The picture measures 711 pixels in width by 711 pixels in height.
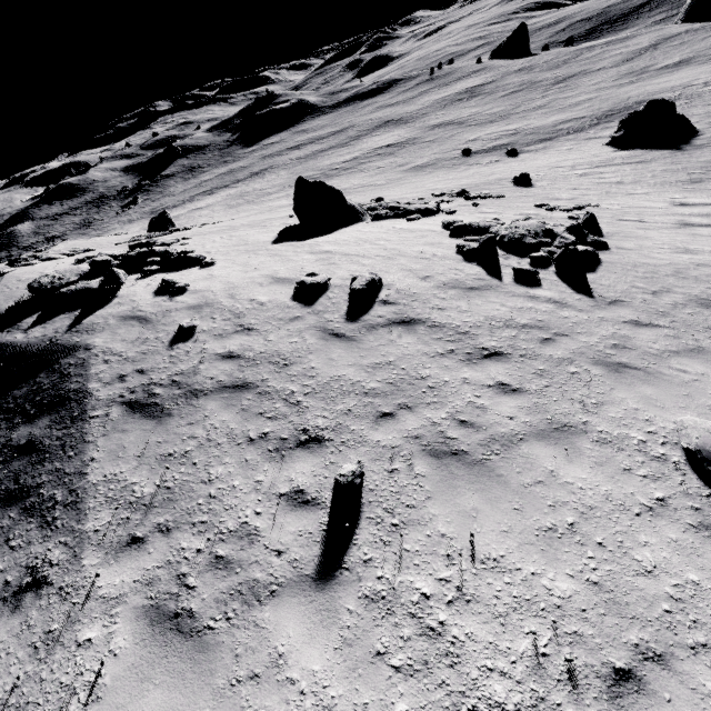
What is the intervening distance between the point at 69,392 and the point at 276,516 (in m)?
6.01

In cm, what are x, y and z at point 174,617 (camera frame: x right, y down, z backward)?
(-212, 308, -418)

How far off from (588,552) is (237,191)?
7088 centimetres

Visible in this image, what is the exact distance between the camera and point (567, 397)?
643 cm

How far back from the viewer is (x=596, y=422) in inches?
233

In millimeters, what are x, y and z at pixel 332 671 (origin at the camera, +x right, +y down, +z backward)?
(-232, 3225, -3627)

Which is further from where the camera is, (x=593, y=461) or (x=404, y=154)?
(x=404, y=154)

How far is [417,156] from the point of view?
4538 cm

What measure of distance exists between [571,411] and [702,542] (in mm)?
2297

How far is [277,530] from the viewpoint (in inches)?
194

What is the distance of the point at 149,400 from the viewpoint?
7199 mm

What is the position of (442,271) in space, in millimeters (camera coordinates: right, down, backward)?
(2708, -2605, -11039)

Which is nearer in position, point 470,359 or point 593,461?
point 593,461

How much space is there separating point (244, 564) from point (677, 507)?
5713mm

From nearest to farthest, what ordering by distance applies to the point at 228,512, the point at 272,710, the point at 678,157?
the point at 272,710, the point at 228,512, the point at 678,157

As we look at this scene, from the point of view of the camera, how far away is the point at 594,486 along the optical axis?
4.98m

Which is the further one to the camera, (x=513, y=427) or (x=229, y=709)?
(x=513, y=427)

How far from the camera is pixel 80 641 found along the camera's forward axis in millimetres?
4066

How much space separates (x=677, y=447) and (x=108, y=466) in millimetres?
9170

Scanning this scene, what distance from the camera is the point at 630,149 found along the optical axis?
26.4m

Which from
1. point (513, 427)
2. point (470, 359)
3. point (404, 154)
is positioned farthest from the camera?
point (404, 154)

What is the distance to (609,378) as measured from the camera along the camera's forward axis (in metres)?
6.79

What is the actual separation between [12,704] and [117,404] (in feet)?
14.8
